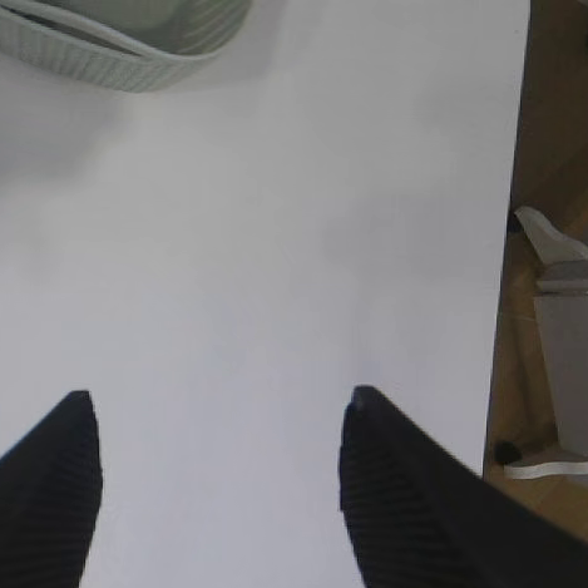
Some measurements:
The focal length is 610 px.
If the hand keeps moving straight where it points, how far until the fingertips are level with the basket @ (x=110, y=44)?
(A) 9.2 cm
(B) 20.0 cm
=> (B) 20.0 cm
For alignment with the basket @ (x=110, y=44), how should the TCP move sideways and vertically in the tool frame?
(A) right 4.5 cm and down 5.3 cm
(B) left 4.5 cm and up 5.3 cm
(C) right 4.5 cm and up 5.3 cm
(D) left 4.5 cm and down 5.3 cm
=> (B) left 4.5 cm and up 5.3 cm
